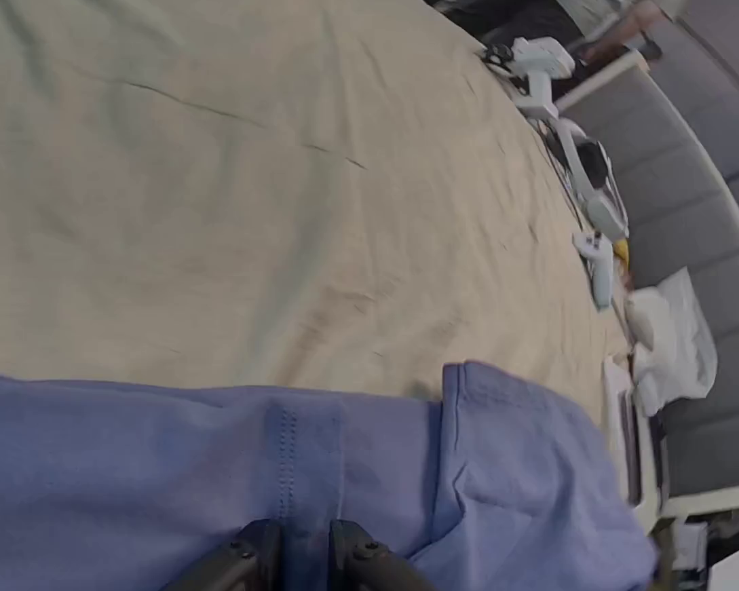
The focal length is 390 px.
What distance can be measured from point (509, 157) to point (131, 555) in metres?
0.526

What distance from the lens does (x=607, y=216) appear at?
650 mm

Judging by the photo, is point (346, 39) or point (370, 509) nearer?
point (370, 509)

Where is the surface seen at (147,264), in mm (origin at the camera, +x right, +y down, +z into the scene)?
(-75, -13, 117)

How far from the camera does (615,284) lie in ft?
2.236

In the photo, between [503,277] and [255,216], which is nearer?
[255,216]

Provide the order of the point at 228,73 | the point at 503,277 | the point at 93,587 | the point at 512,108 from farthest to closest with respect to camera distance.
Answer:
the point at 512,108
the point at 503,277
the point at 228,73
the point at 93,587

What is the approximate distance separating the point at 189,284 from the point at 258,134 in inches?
3.71

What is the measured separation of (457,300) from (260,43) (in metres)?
0.210

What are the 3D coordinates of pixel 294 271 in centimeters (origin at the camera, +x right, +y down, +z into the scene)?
(-3.1, -1.0, 15.8)

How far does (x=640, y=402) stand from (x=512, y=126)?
500mm

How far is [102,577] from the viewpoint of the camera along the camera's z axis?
6.0 cm

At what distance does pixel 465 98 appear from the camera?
0.458m

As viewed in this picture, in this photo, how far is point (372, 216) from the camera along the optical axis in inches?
8.27

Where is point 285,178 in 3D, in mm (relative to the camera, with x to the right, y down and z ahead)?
(-38, -57, 177)

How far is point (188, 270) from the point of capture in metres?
0.126

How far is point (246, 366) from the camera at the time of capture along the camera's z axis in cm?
12.8

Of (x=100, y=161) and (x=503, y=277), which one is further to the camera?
(x=503, y=277)

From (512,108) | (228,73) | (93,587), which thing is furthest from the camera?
(512,108)

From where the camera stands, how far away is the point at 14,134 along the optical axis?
96mm

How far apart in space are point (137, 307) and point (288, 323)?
5.8cm

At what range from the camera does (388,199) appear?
0.747 feet

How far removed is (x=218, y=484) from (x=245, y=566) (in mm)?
30
